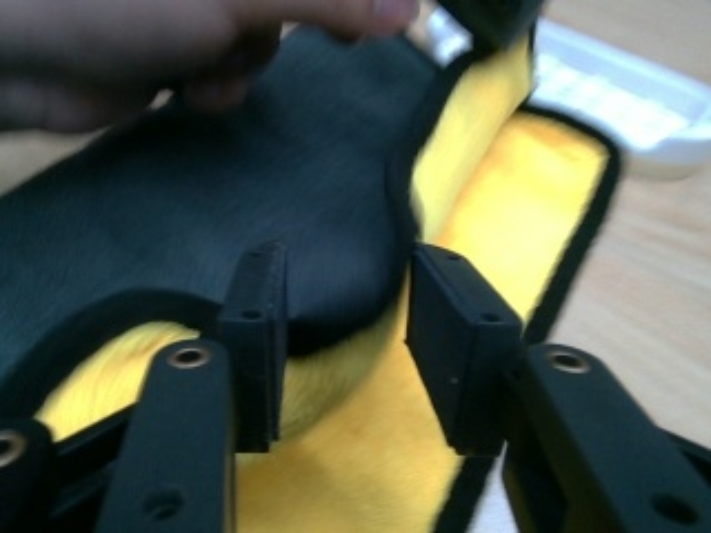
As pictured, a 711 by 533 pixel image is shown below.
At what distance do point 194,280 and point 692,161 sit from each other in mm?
246

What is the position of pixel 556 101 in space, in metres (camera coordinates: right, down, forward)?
(0.109, -0.090, 0.274)

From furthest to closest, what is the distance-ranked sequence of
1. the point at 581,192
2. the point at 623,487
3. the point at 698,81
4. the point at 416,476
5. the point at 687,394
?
the point at 698,81
the point at 581,192
the point at 687,394
the point at 416,476
the point at 623,487

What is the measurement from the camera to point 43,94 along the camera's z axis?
13.4 centimetres

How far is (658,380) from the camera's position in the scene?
0.588ft

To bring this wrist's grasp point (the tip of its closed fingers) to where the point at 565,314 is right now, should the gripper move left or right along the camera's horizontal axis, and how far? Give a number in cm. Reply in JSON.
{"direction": "right", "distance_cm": 8.2}

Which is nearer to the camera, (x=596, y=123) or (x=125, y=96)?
(x=125, y=96)

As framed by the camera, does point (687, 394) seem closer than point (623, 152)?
Yes

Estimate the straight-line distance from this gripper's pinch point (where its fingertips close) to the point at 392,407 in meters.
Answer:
0.057

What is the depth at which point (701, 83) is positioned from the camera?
1.117 ft

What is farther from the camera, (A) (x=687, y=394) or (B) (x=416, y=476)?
(A) (x=687, y=394)

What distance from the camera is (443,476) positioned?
141mm

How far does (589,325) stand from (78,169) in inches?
8.40

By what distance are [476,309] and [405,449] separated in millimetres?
80

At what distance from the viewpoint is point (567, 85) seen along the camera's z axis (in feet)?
0.943

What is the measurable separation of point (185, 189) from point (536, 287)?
146mm

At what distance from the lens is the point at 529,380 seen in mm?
70

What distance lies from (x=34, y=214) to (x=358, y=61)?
0.180m

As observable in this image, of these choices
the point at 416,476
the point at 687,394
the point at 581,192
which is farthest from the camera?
the point at 581,192

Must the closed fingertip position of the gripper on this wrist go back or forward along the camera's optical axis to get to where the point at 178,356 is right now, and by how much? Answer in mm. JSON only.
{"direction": "back", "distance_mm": 43}

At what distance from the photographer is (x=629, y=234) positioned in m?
0.228

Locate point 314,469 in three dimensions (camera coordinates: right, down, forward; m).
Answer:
(-0.012, 0.058, 0.136)

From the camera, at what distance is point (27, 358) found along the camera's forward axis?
0.133m

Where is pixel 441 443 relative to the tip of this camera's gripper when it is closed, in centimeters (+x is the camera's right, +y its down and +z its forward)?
(2.7, 4.7, 3.5)

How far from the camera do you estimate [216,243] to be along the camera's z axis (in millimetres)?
176

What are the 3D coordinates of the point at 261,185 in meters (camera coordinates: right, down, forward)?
(-0.040, -0.034, 0.199)

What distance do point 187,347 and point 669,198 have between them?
0.844 feet
